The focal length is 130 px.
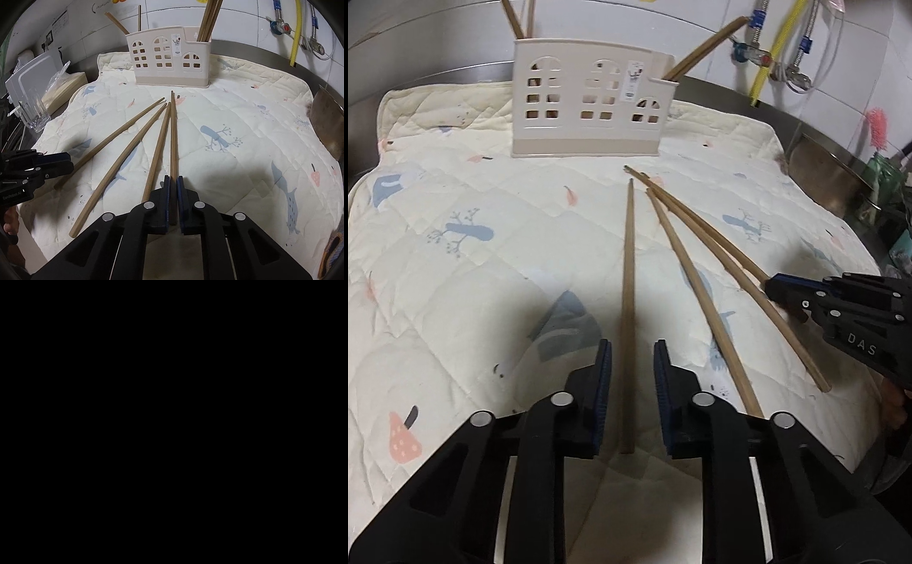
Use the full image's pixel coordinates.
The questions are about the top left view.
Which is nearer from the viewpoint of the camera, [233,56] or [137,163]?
[137,163]

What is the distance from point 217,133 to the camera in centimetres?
17.1

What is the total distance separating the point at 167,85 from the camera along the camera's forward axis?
0.949 ft

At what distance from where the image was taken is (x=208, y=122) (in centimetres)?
18.7

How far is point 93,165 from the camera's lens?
15.2cm

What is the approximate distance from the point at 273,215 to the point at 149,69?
347 millimetres

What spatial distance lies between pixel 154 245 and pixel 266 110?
0.918 ft

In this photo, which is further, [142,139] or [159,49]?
[159,49]

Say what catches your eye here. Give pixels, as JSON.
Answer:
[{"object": "wrapped wooden block", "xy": [62, 91]}, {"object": "white box", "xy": [32, 75]}, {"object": "yellow hose", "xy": [297, 32]}, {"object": "metal bowl", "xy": [327, 125]}, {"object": "glass mug", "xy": [34, 116]}]

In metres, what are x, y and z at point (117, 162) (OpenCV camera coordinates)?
(-0.064, 0.019, 0.147)

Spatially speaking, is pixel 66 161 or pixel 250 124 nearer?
pixel 66 161

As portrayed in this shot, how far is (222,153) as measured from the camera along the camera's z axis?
0.148 metres

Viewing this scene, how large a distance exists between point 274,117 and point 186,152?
0.193m

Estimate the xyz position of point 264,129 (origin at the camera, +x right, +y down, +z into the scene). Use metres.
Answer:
(0.147, -0.027, 0.171)

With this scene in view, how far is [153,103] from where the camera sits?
227 mm

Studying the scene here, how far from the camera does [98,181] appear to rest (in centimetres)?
13.6

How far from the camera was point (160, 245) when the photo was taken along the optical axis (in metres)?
0.088

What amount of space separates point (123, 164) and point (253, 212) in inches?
5.90
